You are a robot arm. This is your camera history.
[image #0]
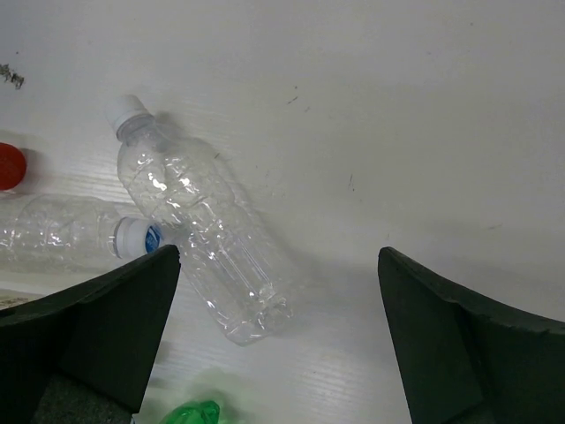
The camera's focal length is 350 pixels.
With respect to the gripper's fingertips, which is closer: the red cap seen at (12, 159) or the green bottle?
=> The green bottle.
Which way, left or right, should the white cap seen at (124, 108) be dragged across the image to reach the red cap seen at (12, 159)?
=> Left.
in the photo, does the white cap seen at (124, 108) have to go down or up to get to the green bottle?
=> Down.
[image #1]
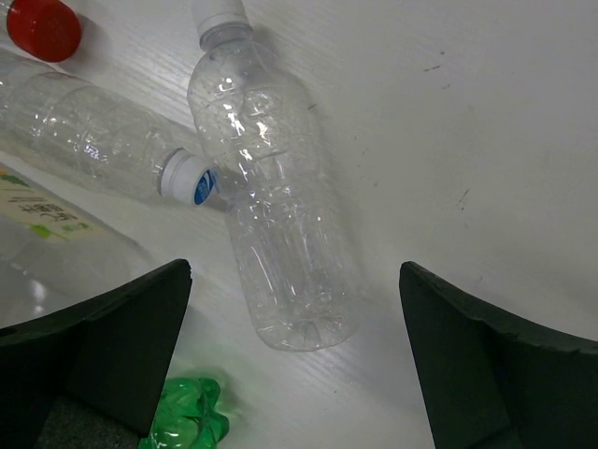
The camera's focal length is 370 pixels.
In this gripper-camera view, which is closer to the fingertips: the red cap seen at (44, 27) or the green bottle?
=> The green bottle.
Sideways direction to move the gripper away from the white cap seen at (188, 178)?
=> Right.
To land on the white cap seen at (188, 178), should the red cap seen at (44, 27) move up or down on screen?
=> Down.
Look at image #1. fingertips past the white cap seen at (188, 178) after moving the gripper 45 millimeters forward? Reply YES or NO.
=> NO.
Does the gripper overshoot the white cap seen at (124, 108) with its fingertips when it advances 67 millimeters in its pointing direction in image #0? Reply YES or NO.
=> NO.
